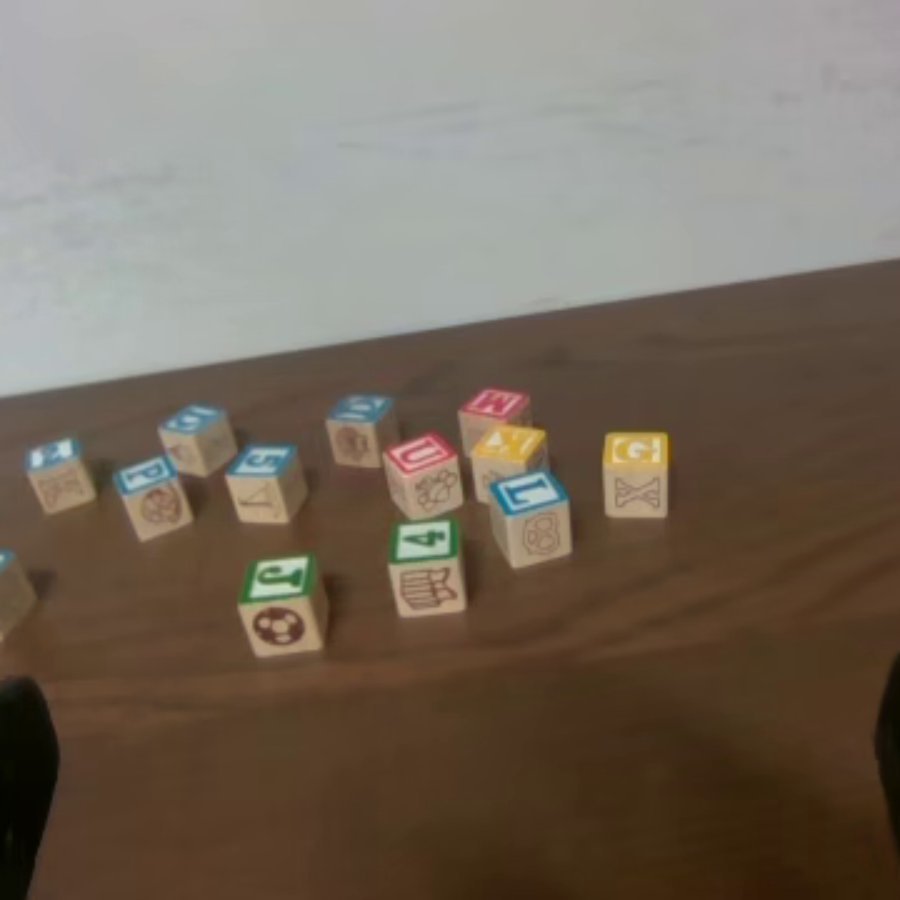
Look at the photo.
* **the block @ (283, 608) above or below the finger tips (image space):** Above.
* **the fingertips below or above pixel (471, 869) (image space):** Above.
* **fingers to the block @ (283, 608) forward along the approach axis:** 203 mm.
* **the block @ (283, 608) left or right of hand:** Left.
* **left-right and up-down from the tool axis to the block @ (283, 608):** Left 69 mm, down 127 mm.
